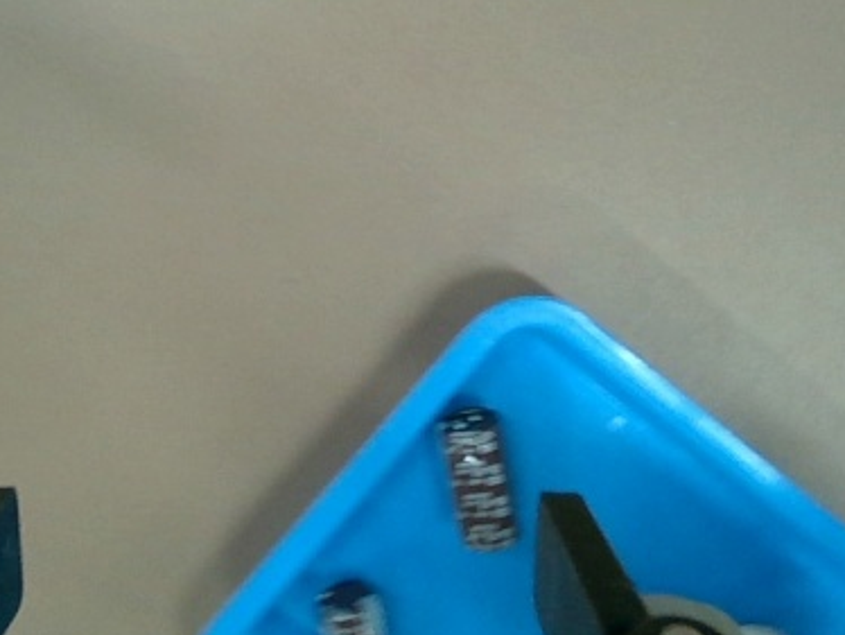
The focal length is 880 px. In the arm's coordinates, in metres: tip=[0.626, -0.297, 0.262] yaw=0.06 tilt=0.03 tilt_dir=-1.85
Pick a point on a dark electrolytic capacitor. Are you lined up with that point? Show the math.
Dark electrolytic capacitor: at (468, 432)
Where the gripper would land: (316, 275)
Offset right in the picture: about 0.069 m
Offset up in the picture: about -0.069 m
Picture right, in the arm's axes = (cos(yaw), sin(yaw)) = (cos(0.06), sin(0.06)) = (0.998, 0.060)
Picture up, in the arm's axes = (-sin(yaw), cos(yaw)) = (-0.060, 0.998)
Move = offset right * picture right + offset up * picture up = 0.069 * (0.998, 0.060) + (-0.069) * (-0.060, 0.998) = (0.073, -0.065) m
New position = tip + move = (0.626, -0.297) + (0.073, -0.065) = (0.699, -0.362) m
Length of the move = sqrt(0.073^2 + (-0.065)^2) = 0.098 m
Lined up (within 0.02 m)? 0.098 >= 0.02, so no
